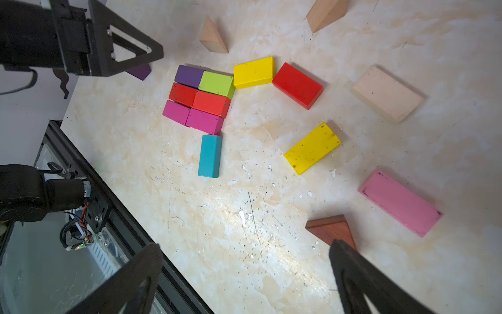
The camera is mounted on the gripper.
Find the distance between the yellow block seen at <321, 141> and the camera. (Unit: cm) 20.9cm
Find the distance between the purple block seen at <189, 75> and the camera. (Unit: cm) 30.8cm
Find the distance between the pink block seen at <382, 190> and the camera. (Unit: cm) 18.1cm
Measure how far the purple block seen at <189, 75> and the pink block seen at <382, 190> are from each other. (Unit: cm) 31.4cm
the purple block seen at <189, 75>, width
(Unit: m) 0.031m
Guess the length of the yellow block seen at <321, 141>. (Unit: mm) 60mm
